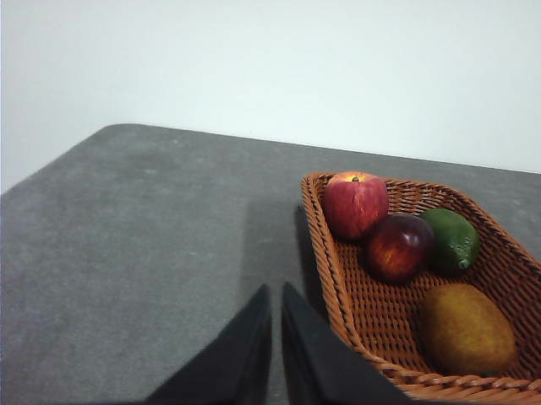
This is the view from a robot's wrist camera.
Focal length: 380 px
Tell me where the red apple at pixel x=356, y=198 is, measured from the fingertips: x, y, z in inches, camera axes x right, y up, z backward.
(3.1, 1.3, -10.1)
